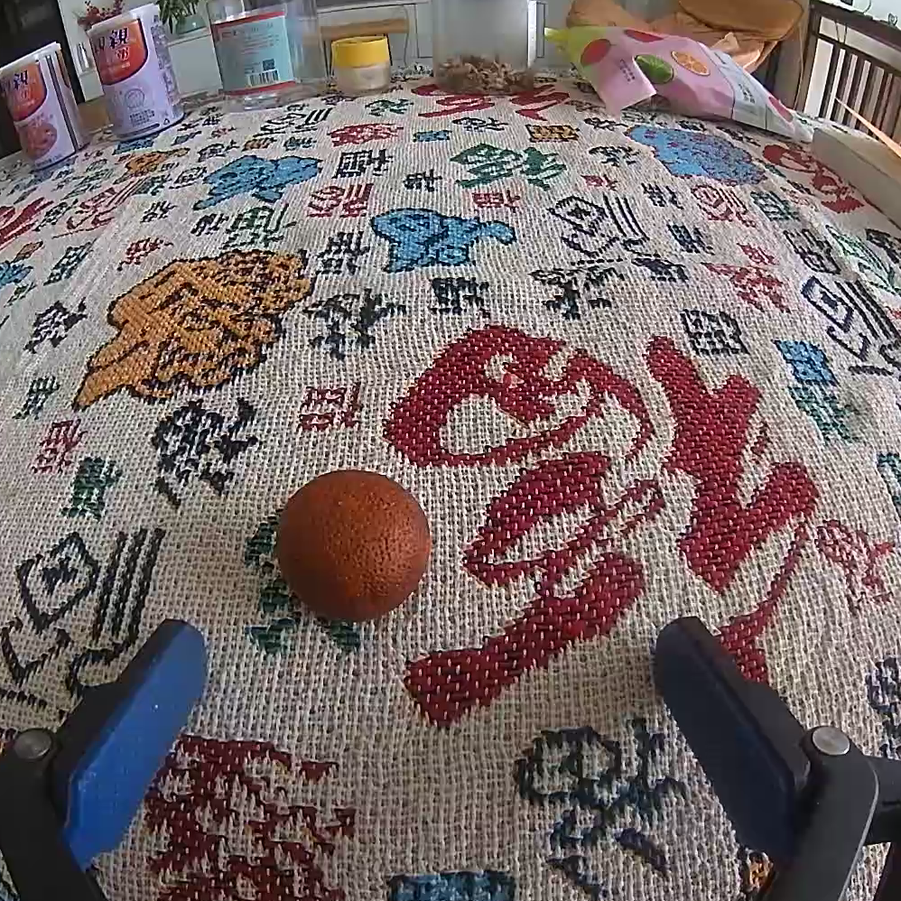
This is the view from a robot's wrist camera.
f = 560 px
How does the jar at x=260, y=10 compare with the patterned cloth at x=655, y=377 in distance from the camera? Answer closer or farther.
Answer: Farther.
Which is it in the photo: is the patterned cloth at x=655, y=377 to the left or to the right of the small round brown-orange fruit at x=355, y=544?
Answer: Right.
Going by the photo, to move the jar to where the patterned cloth at x=655, y=377 is, would you go right or left?
Answer: Right.
